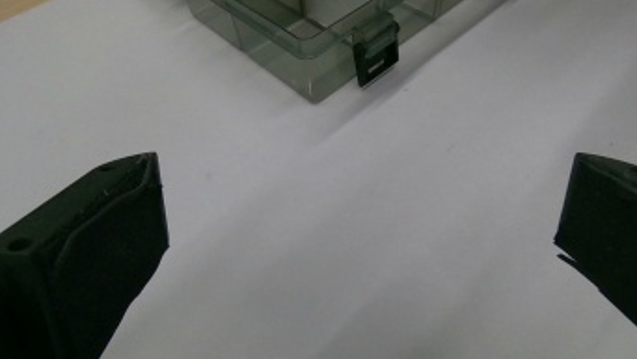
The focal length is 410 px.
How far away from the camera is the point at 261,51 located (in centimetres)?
21.5

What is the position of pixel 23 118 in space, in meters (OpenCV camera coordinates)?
(-0.165, -0.035, 0.230)

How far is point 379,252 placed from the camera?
0.525ft

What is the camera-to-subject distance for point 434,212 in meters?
0.166

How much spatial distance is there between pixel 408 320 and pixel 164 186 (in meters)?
0.124

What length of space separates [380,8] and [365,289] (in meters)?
0.129

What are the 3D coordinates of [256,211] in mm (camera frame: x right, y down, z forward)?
(-27, 14, 178)

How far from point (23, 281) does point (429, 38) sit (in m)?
0.223

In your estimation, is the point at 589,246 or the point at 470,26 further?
the point at 470,26

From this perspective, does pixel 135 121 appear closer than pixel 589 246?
No

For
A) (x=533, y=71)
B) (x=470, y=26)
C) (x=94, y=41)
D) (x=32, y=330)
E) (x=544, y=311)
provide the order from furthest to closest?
(x=94, y=41) → (x=470, y=26) → (x=533, y=71) → (x=544, y=311) → (x=32, y=330)

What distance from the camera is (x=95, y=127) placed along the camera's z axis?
0.719ft

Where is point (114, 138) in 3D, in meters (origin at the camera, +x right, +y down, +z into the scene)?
(-0.106, -0.021, 0.213)

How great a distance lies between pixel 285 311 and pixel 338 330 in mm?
20

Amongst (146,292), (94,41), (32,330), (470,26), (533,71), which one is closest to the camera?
(32,330)

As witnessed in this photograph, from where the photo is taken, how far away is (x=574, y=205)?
2.83 inches

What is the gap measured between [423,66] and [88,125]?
0.184m

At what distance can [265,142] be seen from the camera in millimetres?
199

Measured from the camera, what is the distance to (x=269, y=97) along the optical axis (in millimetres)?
217

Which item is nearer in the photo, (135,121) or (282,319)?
(282,319)

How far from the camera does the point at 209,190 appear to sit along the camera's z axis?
0.612 feet

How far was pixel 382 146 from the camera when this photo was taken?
0.620 feet

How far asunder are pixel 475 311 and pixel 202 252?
10.8cm
